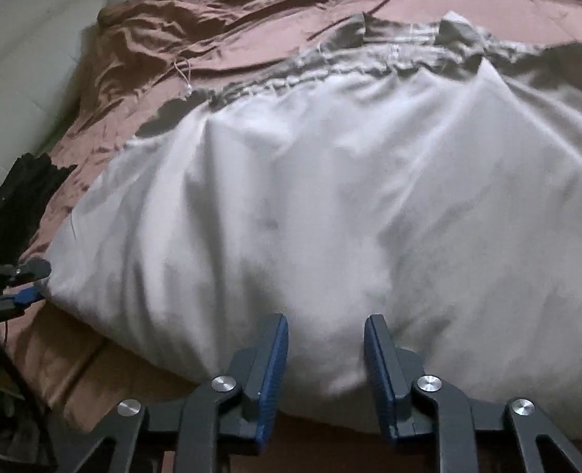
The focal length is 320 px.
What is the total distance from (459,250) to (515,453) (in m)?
0.089

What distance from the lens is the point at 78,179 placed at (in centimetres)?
44.8

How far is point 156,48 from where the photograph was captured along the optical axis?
66.5 centimetres

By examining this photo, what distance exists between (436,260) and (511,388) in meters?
0.062

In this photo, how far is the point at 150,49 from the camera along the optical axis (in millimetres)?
664

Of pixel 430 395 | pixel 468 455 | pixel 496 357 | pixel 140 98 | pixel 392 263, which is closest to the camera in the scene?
pixel 468 455

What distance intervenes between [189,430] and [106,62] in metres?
0.956

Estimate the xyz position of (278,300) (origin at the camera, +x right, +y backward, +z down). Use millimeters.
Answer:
(-6, -138, 28)

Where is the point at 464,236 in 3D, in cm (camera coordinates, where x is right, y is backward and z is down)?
(7.4, -12.3, 0.0)

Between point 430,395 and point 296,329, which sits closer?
point 430,395

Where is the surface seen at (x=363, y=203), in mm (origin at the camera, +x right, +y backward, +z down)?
(35, -153, -16)

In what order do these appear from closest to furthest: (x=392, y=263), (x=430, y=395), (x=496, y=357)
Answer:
(x=430, y=395) < (x=496, y=357) < (x=392, y=263)

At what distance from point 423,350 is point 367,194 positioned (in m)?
0.080

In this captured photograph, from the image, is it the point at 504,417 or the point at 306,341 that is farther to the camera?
the point at 306,341

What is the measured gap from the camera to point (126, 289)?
7.06 inches

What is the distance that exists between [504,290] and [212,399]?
0.112 meters

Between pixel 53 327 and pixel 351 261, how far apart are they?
28.4 cm

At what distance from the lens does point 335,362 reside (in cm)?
12.2

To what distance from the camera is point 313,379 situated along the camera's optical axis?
0.124 metres

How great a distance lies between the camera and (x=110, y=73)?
2.184ft

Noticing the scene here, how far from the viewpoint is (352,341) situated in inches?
4.83

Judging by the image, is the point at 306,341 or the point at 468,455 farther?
the point at 306,341

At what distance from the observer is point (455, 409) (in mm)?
63
